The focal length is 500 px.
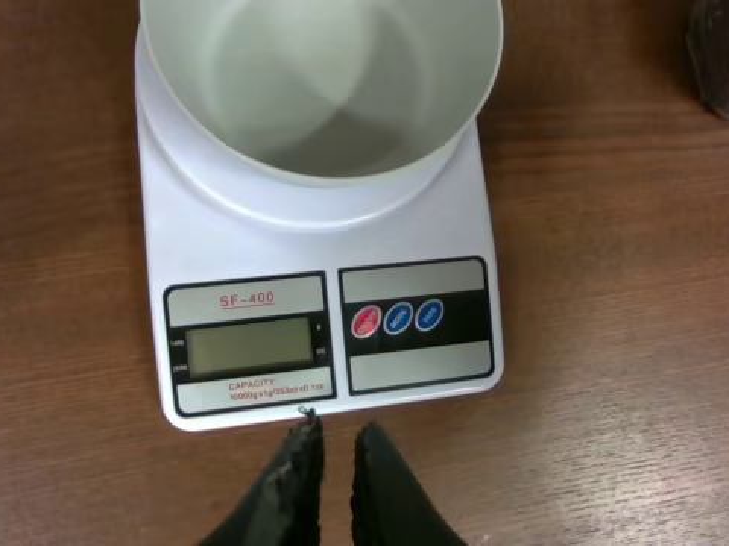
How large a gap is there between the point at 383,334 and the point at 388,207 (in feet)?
0.184

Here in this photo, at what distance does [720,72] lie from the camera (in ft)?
0.866

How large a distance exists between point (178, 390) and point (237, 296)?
0.046m

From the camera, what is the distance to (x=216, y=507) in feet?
0.707

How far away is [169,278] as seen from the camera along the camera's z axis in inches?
7.98

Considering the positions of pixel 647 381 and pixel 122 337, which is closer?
pixel 122 337

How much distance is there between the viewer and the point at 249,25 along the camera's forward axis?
201 millimetres

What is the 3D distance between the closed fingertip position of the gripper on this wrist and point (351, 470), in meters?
0.144

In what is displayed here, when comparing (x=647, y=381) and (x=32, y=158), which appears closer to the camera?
(x=32, y=158)

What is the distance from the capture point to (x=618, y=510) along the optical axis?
24.7 cm

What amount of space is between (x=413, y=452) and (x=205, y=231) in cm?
13.9

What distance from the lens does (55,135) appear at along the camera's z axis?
22.4cm

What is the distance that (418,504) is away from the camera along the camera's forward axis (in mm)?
64

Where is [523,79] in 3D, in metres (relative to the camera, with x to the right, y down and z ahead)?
(0.085, -0.104, 0.268)

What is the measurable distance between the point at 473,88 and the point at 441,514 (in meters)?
0.149

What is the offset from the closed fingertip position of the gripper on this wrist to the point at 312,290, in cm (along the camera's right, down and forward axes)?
(-1.9, -2.6, 11.8)

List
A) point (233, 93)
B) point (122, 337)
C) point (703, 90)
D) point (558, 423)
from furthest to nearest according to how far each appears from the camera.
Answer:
point (703, 90), point (558, 423), point (122, 337), point (233, 93)

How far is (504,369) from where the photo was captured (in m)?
0.246

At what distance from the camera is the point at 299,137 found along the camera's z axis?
19.8cm

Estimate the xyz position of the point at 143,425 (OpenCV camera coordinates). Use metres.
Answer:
(-0.098, 0.068, 0.214)

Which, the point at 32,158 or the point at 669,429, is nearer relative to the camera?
the point at 32,158

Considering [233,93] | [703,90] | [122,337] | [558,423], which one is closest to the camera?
[233,93]

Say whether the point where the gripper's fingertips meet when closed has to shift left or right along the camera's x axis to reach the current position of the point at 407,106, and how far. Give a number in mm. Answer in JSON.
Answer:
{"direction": "right", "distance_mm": 22}

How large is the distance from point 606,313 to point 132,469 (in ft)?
0.791

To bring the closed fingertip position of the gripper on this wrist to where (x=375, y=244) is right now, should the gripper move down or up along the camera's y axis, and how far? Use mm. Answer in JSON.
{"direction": "up", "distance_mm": 46}

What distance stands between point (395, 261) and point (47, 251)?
0.157m

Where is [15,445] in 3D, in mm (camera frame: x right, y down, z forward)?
(-150, 74, 205)
